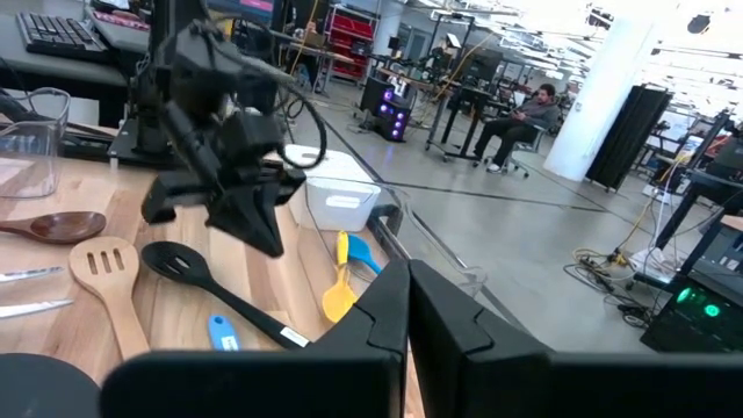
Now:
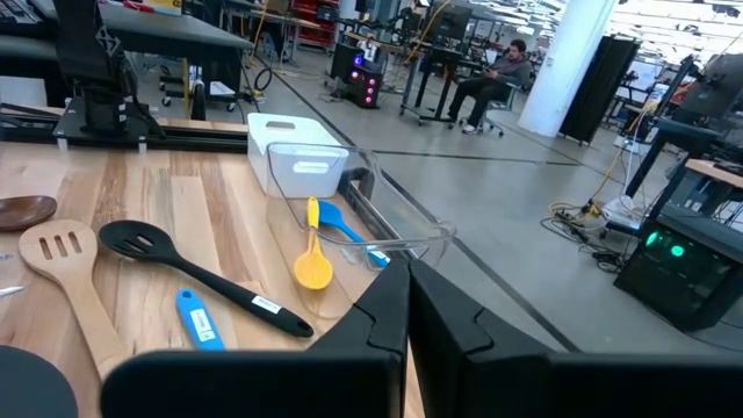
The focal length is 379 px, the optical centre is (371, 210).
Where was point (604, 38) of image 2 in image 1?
[634, 88]
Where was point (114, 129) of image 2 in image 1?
[161, 152]
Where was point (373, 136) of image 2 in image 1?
[397, 169]
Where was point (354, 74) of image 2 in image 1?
[383, 108]
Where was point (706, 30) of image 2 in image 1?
[740, 85]
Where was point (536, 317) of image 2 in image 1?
hidden
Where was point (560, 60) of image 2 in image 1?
[588, 107]
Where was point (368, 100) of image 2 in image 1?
[395, 133]
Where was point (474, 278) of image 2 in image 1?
hidden
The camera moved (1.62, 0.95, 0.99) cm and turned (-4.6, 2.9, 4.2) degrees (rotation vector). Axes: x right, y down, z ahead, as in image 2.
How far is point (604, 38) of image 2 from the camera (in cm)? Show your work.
In image 1: (634, 88)
Lens distortion: small
Corrected for the turn = (634, 88) rotated by (4.6, -2.9, -4.2) degrees = (604, 40)
Disparity in y = 40 - 38 = 2 px, too small to triangulate
Depth by eye: about 523.4 cm
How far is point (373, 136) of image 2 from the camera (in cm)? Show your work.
In image 1: (397, 169)
Lens distortion: small
Corrected for the turn = (397, 169) rotated by (4.6, -2.9, -4.2) degrees = (374, 137)
Disparity in x = 374 - 373 = 1 px, too small to triangulate
Depth by eye: about 415.0 cm
